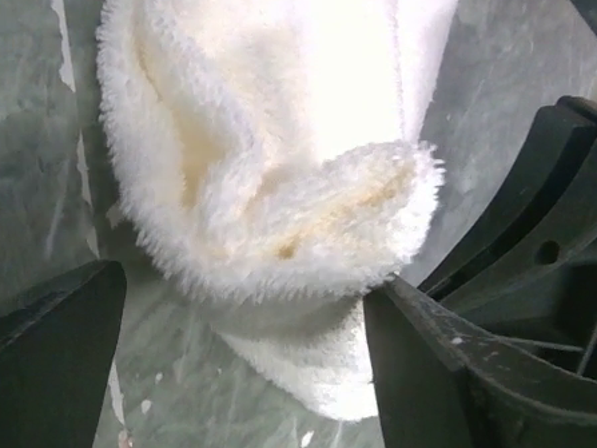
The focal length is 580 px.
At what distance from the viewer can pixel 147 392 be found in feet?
0.554

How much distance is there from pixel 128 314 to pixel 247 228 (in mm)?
52

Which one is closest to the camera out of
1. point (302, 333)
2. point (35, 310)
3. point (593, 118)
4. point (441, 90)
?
point (35, 310)

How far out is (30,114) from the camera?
0.126 meters

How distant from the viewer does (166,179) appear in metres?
0.133

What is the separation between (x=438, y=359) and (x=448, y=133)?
0.760 ft

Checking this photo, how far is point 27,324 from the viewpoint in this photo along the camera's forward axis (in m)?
0.097

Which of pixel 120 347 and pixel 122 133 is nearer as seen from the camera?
pixel 122 133

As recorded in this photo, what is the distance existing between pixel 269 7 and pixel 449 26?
0.136 meters

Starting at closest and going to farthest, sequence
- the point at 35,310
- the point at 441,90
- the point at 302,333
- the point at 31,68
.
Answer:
1. the point at 35,310
2. the point at 31,68
3. the point at 302,333
4. the point at 441,90

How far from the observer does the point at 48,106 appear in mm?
129

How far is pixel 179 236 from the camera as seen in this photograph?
131 millimetres

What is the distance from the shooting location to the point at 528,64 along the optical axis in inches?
15.11

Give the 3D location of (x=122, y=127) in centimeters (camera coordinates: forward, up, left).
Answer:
(13.4, 2.3, 4.2)

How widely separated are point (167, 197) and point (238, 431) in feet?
0.357

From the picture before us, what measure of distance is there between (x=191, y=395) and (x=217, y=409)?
1.5cm

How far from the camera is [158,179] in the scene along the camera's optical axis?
13.3 centimetres

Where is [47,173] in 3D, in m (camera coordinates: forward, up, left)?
(0.131, 0.012, 0.059)

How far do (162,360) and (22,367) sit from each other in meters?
0.086

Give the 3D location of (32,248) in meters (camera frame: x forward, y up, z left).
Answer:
(0.132, -0.006, 0.063)

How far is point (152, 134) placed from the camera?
0.132m

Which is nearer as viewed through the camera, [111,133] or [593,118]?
[111,133]

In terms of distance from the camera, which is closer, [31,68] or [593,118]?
[31,68]
